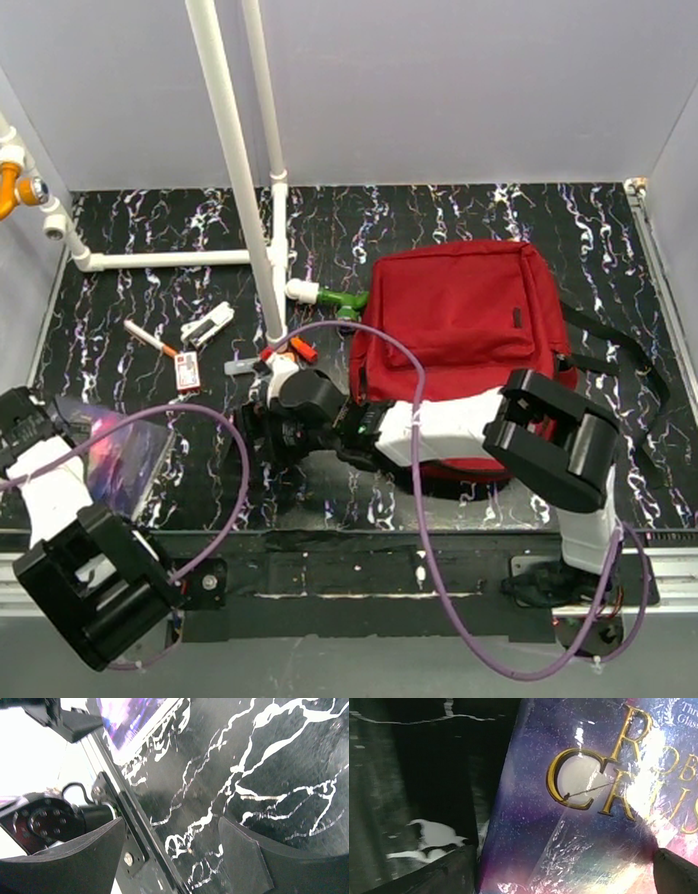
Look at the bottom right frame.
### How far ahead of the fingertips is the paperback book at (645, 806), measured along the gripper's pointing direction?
0.012 meters

